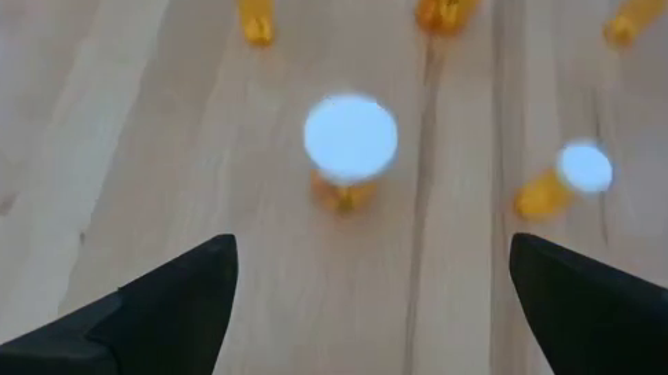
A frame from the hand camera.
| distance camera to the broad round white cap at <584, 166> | 21.9 centimetres |
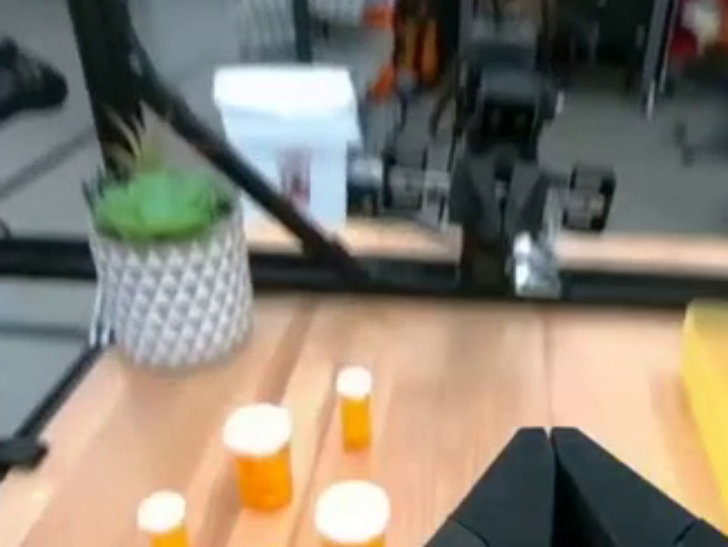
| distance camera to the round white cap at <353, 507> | 44.5 centimetres |
